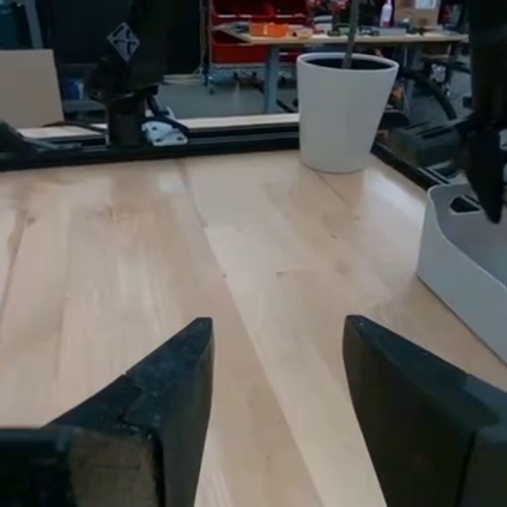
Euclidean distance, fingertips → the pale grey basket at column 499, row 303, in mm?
about 282 mm
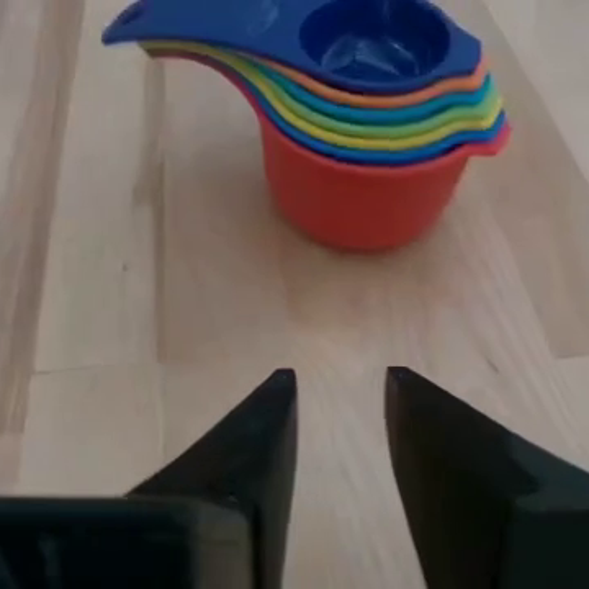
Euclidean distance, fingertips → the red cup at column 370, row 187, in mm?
about 85 mm
